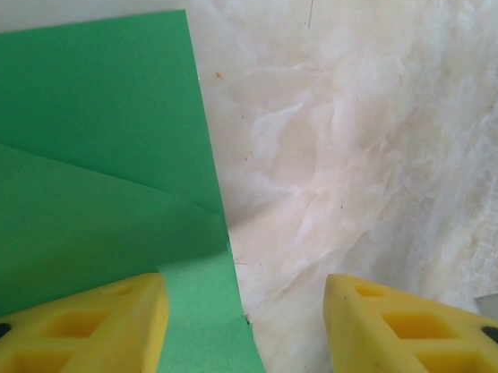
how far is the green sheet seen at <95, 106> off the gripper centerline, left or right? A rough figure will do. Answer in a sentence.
Centering the tool tip on the green sheet seen at <95, 106> calls for a sideways translation of 3 cm left.
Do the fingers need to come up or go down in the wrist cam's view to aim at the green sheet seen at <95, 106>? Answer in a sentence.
In image space, the end effector points at the green sheet seen at <95, 106> after moving up.
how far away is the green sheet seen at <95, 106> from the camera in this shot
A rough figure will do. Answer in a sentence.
The green sheet seen at <95, 106> appears at a camera distance of 7 cm.
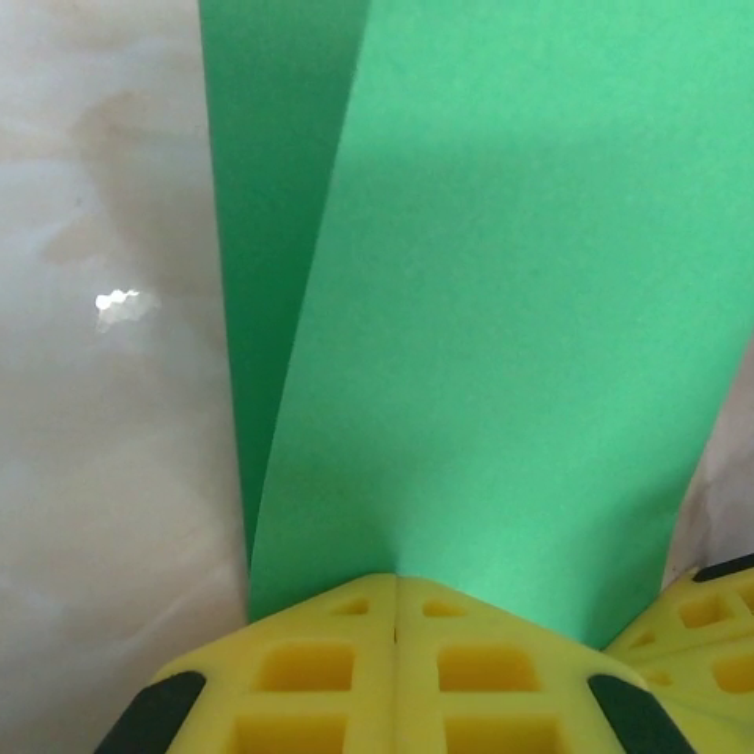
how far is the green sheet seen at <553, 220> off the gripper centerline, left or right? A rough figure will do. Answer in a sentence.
Centering the tool tip on the green sheet seen at <553, 220> calls for a sideways translation of 2 cm right.
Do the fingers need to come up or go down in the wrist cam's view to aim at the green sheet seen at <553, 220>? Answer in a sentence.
In image space, the end effector points at the green sheet seen at <553, 220> after moving up.
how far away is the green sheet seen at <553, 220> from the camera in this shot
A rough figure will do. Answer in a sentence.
The green sheet seen at <553, 220> appears at a camera distance of 8 cm.
